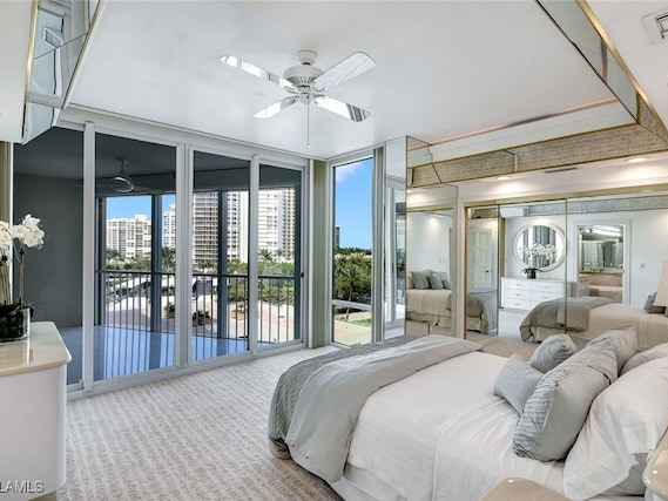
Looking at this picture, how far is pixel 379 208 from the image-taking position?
4689mm

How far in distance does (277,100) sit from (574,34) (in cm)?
217

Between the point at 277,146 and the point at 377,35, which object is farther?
the point at 277,146

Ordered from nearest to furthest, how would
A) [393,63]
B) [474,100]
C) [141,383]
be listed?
[393,63]
[474,100]
[141,383]

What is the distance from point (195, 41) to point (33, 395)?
2118 mm

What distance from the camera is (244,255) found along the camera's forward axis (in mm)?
4856

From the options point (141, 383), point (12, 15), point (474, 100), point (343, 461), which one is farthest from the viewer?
point (141, 383)

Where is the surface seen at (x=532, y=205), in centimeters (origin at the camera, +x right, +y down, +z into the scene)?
(202, -45, 397)

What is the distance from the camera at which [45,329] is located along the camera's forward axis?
265 cm

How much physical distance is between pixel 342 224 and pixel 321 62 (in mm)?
2906

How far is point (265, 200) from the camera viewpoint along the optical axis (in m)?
5.04

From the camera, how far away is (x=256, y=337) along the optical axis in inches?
193

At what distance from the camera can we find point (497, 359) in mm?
2839

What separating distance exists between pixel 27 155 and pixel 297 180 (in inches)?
116

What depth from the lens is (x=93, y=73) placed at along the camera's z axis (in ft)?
9.18

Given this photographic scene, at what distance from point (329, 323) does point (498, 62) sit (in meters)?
3.90

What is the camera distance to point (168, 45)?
240 cm

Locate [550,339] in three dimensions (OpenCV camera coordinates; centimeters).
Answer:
(125, 51, 225)

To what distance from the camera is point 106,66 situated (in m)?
2.69

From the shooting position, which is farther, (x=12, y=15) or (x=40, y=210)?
(x=40, y=210)

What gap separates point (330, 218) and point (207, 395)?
9.14 ft

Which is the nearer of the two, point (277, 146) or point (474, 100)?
point (474, 100)

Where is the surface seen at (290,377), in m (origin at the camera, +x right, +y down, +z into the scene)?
(-0.28, 0.82, 2.54)
